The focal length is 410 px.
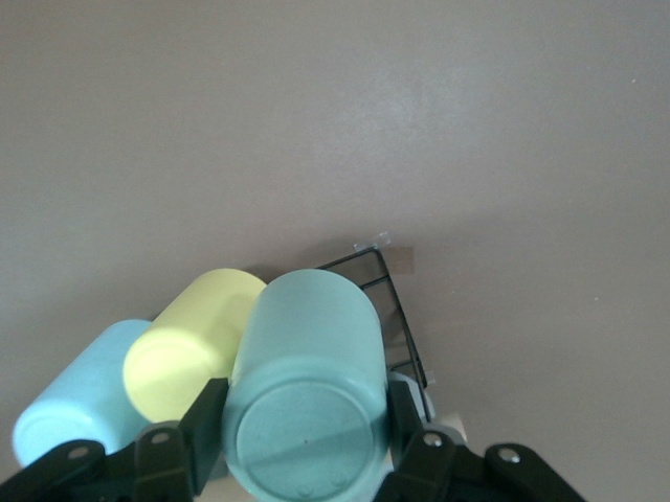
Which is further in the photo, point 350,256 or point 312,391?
point 350,256

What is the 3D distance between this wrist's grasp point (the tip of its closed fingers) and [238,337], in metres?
0.069

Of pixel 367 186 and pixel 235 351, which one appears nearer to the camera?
pixel 235 351

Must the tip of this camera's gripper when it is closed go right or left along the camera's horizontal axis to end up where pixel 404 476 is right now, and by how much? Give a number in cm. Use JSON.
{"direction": "right", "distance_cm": 2.6}

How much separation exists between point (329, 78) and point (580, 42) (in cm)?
19.6

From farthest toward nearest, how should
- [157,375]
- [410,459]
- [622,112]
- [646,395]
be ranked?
[646,395] → [622,112] → [157,375] → [410,459]

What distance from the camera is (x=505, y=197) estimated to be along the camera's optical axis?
0.332m

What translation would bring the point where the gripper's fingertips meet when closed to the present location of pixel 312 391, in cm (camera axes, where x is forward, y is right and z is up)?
(-4.2, 0.3, 1.8)

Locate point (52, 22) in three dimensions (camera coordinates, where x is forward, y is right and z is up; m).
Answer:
(0.330, -0.233, 0.189)

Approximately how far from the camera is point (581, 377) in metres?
0.353

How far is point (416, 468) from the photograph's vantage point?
101 millimetres

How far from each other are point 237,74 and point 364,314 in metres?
0.246

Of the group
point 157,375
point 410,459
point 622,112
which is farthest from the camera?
point 622,112

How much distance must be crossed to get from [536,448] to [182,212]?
0.381 m

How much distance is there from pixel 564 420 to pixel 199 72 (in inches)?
17.21

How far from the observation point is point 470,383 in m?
0.360

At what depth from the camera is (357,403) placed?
123 millimetres

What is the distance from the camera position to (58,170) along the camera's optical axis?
35.0 cm

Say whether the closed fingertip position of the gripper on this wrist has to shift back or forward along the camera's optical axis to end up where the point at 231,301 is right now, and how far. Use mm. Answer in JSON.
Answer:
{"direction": "forward", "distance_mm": 73}

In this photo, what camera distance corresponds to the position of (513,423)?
0.364m

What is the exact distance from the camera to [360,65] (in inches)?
12.67

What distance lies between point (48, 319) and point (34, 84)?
0.208m

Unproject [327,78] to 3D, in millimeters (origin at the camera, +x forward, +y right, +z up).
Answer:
(325, -8, 140)

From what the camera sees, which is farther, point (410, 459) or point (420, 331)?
point (420, 331)

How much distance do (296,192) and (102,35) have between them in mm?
205

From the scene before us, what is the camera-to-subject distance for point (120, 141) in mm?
343

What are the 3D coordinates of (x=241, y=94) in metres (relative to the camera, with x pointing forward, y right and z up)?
(0.331, -0.079, 0.130)
